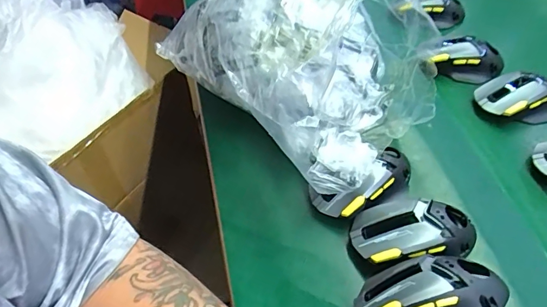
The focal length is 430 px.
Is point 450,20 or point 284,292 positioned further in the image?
point 450,20

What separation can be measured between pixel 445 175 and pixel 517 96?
5.38 inches

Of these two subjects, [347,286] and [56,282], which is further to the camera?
[347,286]

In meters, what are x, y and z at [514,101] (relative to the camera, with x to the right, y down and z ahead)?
(0.280, -0.061, 0.477)

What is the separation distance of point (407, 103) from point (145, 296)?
1.076ft

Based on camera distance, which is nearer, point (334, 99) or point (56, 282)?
point (56, 282)

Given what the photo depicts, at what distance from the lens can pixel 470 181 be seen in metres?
0.44

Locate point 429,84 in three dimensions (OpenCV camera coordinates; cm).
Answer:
(16.4, -7.3, 43.7)

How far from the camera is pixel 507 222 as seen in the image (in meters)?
0.41

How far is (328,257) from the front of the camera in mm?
414

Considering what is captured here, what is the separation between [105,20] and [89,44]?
116mm

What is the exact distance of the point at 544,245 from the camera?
1.301 ft

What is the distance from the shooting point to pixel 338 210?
417 mm

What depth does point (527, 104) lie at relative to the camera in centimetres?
47.1

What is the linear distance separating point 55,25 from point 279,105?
55.1 centimetres

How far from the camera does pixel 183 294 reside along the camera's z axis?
0.33 metres

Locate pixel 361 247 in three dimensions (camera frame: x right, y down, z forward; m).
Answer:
(0.082, 0.088, 0.391)

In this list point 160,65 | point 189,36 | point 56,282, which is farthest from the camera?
point 160,65

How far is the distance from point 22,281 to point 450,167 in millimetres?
404

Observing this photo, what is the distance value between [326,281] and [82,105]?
575mm

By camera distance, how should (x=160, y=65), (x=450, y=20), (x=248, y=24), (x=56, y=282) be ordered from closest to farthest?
(x=56, y=282) < (x=248, y=24) < (x=450, y=20) < (x=160, y=65)

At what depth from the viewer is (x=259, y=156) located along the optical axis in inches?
19.15

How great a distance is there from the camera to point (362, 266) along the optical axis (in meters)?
0.41
